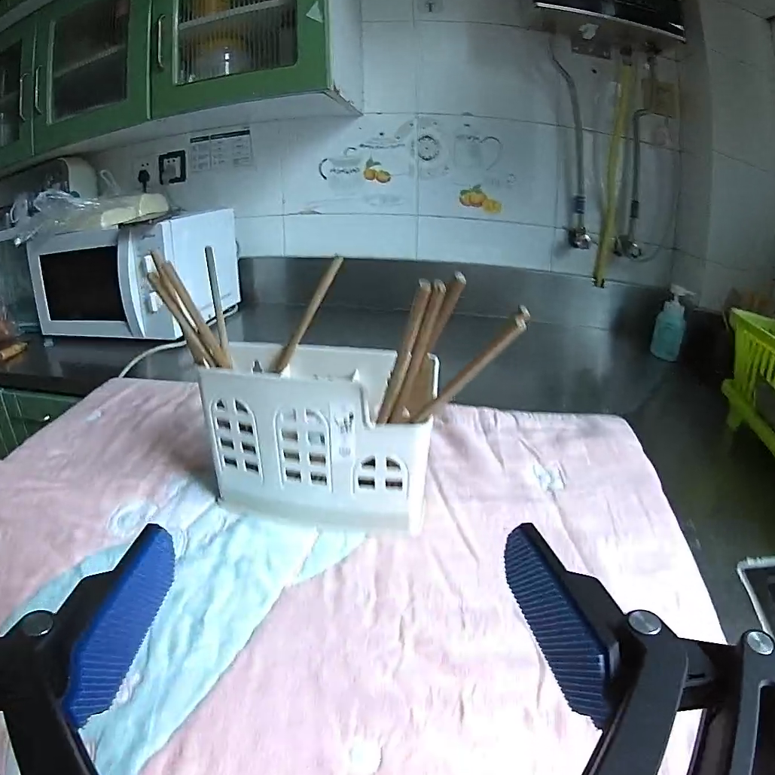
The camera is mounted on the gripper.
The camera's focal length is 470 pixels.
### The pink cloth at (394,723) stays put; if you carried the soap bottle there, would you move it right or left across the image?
left

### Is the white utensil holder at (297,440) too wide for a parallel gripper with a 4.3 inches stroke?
Yes.

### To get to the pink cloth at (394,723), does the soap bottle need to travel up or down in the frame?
down

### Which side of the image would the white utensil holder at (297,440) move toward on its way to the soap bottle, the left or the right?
right

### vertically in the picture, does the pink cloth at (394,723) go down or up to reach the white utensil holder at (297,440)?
up

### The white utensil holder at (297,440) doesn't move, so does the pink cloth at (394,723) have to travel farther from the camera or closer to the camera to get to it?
farther

